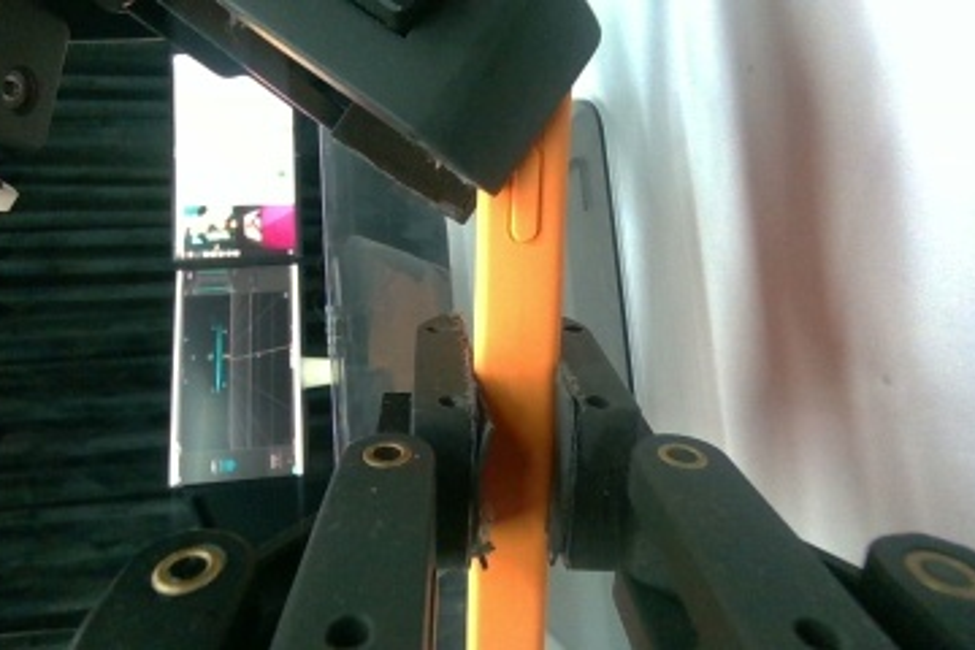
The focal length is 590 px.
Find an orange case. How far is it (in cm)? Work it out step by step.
Position in the image: (521, 218)
Opposite edges: (477, 371), (553, 375)
Span in pixels = √((553 − 477)² + (375 − 371)²) = 76 px
True span ≈ 1.1 cm
Distance from the camera = focal length × true span / span in pixels = 590 × 1.1 / 76 = 8.5 cm
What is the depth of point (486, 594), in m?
0.087
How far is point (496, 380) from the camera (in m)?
0.086
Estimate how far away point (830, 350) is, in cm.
12.1
